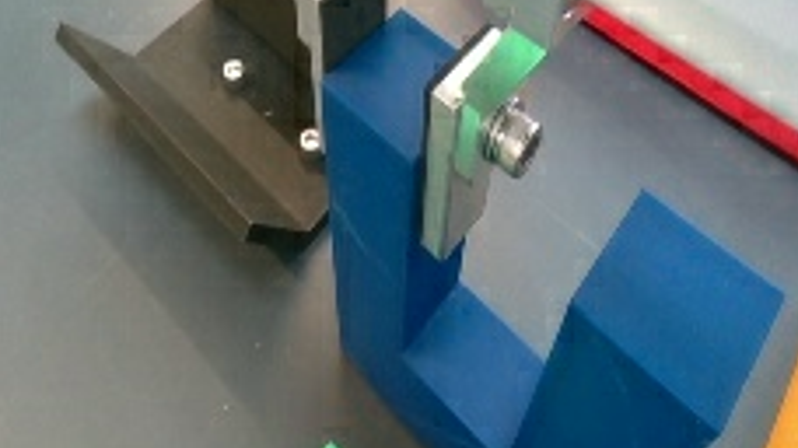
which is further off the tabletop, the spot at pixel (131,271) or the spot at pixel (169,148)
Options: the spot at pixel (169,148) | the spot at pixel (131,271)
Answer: the spot at pixel (169,148)
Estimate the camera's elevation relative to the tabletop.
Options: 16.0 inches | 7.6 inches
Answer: 7.6 inches
